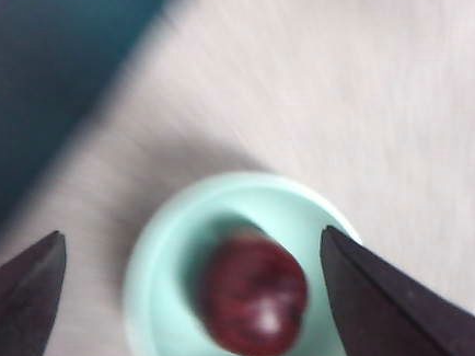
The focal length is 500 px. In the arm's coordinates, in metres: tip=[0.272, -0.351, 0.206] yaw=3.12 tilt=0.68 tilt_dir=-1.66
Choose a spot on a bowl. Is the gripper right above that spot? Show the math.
Bowl: pixel (166, 276)
Going straight down, the gripper lands at: (182, 269)
Offset right in the picture ≈ -0.010 m
Offset up in the picture ≈ -0.004 m
Picture right, in the arm's axes = (cos(yaw), sin(yaw)) = (cos(3.12), sin(3.12)) = (-1.000, 0.022)
Picture up, in the arm's axes = (-sin(yaw), cos(yaw)) = (-0.022, -1.000)
Move = offset right * picture right + offset up * picture up = -0.010 * (-1.000, 0.022) + (-0.004) * (-0.022, -1.000) = (0.010, 0.004) m
New position = tip + move = (0.272, -0.351) + (0.010, 0.004) = (0.282, -0.347) m
Length of the move = sqrt(0.010^2 + 0.004^2) = 0.011 m
Lined up (within 0.02 m)? 0.011 < 0.02, so yes
